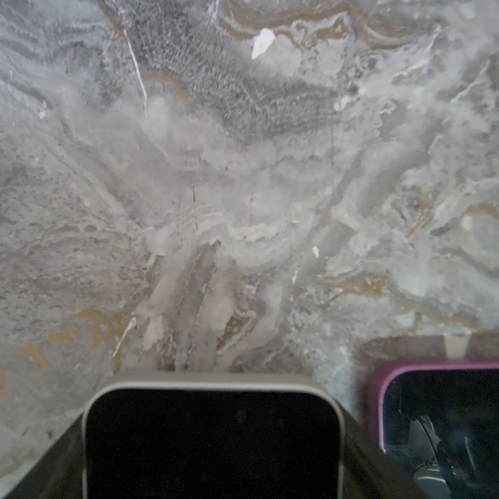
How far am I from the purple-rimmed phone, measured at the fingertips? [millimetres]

91

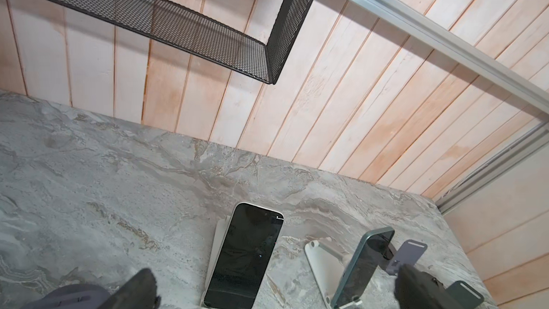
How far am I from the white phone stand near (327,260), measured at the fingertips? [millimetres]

417

